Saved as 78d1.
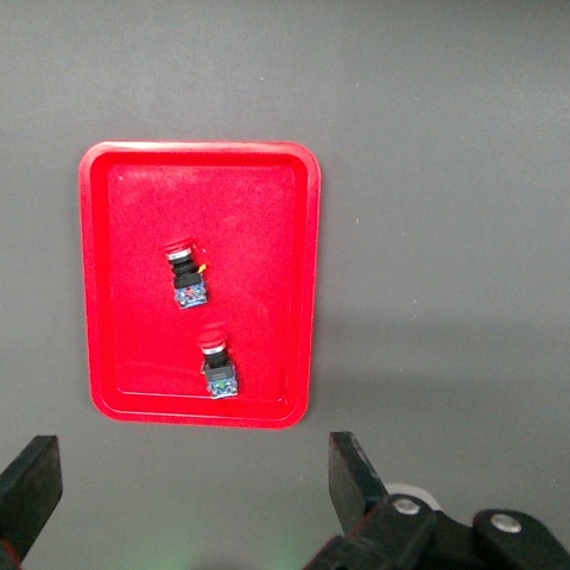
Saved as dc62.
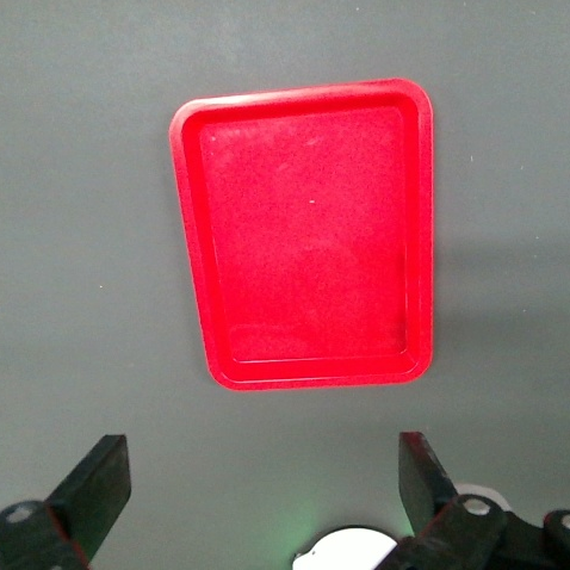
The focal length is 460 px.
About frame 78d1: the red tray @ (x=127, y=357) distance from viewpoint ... 57.9 cm
